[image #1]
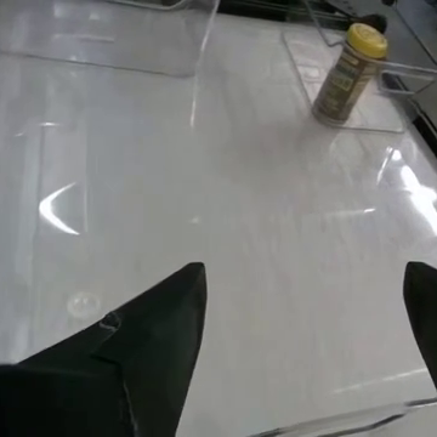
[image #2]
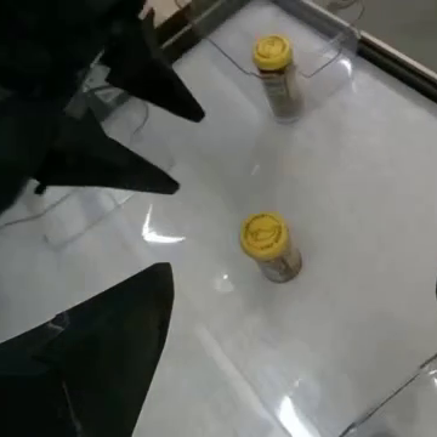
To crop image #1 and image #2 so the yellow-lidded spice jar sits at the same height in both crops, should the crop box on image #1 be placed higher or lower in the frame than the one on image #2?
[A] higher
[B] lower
[A]
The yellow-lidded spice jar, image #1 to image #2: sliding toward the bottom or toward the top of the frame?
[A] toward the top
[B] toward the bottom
[B]
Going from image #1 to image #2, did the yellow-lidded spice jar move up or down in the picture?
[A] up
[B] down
[B]
